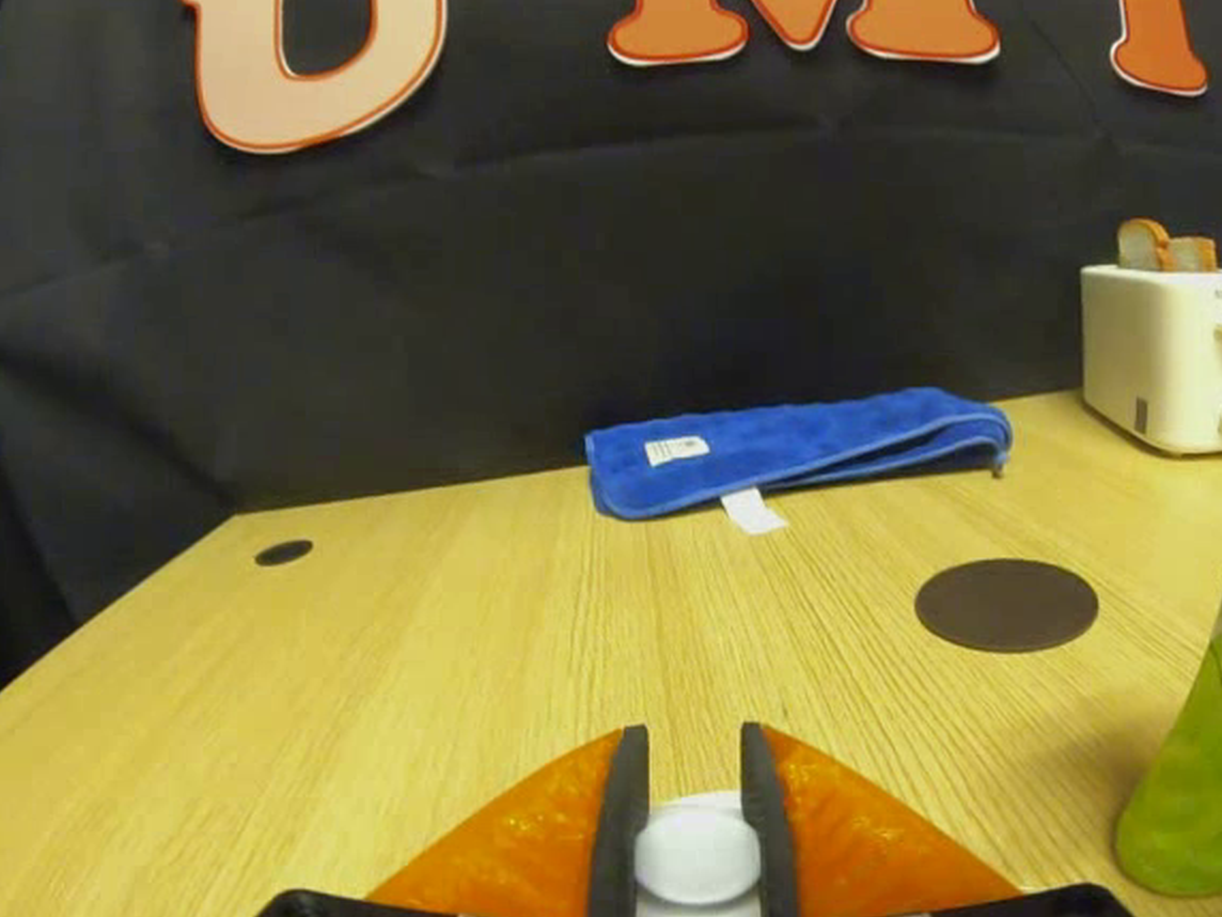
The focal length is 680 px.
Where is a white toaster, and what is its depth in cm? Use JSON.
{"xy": [1169, 323], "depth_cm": 40.3}
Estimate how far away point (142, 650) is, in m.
0.351
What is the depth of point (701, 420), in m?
0.624
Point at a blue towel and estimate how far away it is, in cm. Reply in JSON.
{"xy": [838, 441], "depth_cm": 55.2}
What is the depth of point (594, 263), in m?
0.570
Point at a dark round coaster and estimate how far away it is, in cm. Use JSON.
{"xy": [998, 605], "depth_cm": 31.7}
